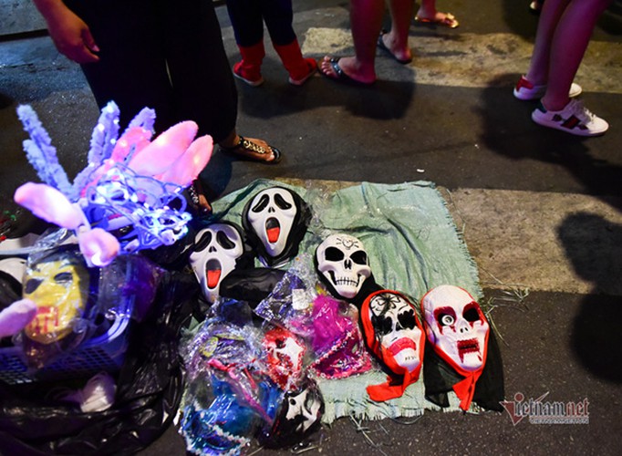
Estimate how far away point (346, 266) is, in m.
1.47
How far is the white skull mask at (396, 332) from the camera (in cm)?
133.5
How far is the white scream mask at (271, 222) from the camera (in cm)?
156.8
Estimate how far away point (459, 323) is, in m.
1.35
